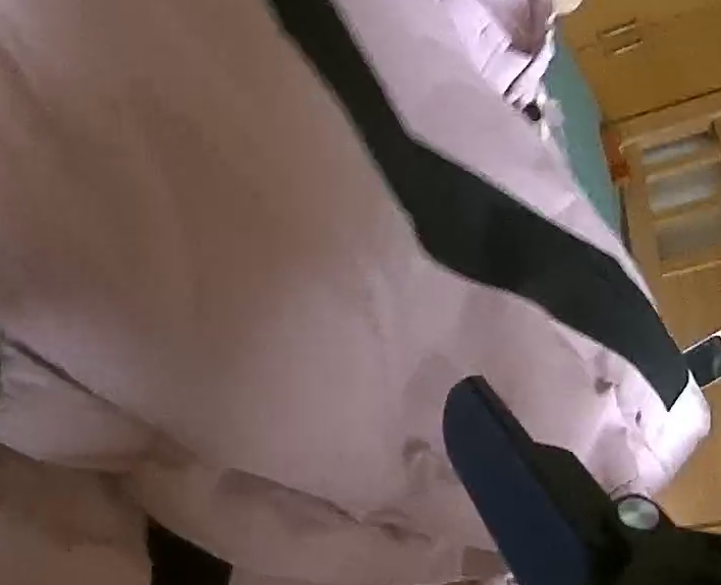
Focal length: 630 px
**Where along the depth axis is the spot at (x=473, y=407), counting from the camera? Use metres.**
0.11 metres

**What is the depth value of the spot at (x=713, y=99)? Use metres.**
1.52 metres

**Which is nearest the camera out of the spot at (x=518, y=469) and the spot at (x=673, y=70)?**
the spot at (x=518, y=469)

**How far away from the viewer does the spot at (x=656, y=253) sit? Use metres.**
1.49 metres

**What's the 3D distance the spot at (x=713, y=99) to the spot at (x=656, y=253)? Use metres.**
0.49 metres

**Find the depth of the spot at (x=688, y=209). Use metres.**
1.49 metres

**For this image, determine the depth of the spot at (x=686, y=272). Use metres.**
1.42 metres

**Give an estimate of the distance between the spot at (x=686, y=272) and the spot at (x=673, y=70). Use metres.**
0.52 metres

